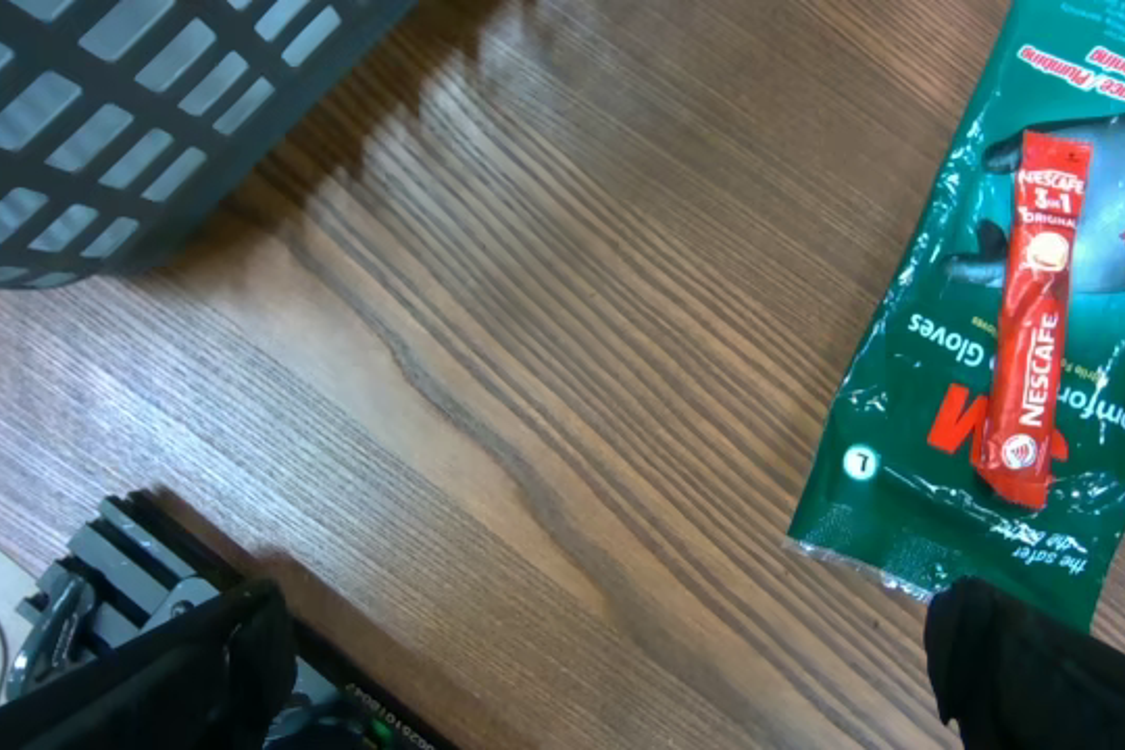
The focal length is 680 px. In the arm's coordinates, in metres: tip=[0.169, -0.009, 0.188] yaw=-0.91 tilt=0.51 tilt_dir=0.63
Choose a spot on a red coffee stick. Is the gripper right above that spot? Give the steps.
Red coffee stick: at (1057, 157)
Going straight down, the gripper lands at: (611, 477)
Offset right in the image ≈ 0.189 m
Offset up in the image ≈ 0.138 m
Image right, in the arm's axes = (cos(yaw), sin(yaw)) = (cos(-0.91), sin(-0.91)) = (0.614, -0.790)
Image up, in the arm's axes = (-sin(yaw), cos(yaw)) = (0.790, 0.614)
Move = offset right × image right + offset up × image up = 0.189 × (0.614, -0.790) + 0.138 × (0.790, 0.614) = (0.225, -0.065) m
Goal = tip + move = (0.169, -0.009) + (0.225, -0.065) = (0.394, -0.074) m
Distance to move = √(0.225² + (-0.065)²) = 0.234 m
Lined up (within 0.02 m)? 0.234 ≥ 0.02, so no
